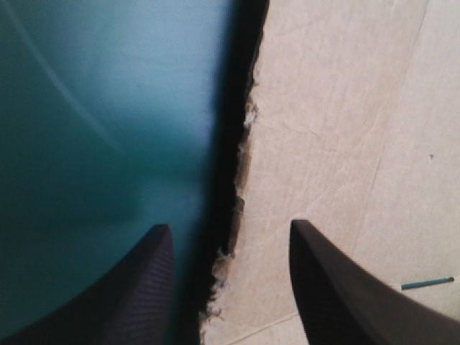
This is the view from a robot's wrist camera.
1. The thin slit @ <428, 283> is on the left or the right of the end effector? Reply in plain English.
Right, I think.
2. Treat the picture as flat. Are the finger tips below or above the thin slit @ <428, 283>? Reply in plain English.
The finger tips appear above the thin slit @ <428, 283> in the picture.
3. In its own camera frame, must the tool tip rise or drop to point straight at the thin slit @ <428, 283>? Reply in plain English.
That's a move down.
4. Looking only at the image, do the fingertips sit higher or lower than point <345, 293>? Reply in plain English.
In the image, the fingertips appear higher than point <345, 293>.
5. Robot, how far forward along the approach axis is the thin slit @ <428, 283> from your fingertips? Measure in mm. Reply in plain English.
Around 107 mm forward.
